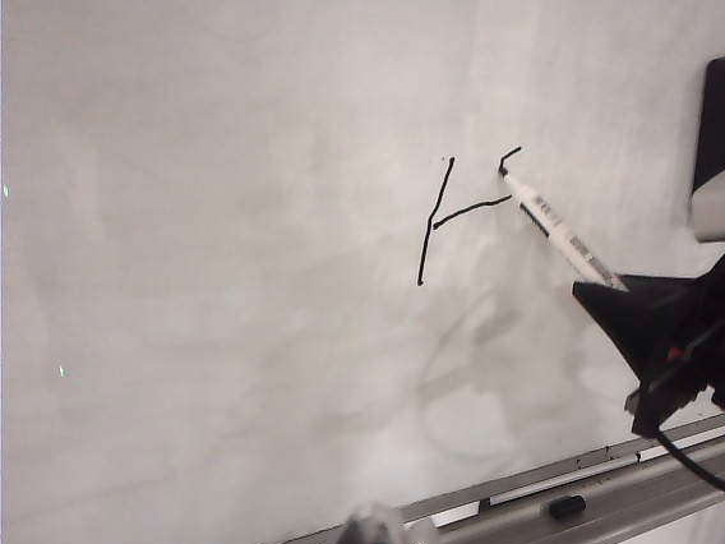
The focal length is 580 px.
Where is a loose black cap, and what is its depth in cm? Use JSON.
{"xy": [568, 507], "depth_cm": 54.5}
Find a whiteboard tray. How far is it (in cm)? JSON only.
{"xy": [536, 543], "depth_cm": 51.2}
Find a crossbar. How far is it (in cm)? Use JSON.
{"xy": [472, 208], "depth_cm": 38.9}
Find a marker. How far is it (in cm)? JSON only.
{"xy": [562, 235], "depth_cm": 37.0}
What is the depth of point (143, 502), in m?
0.374
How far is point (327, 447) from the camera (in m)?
0.422
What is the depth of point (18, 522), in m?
0.343
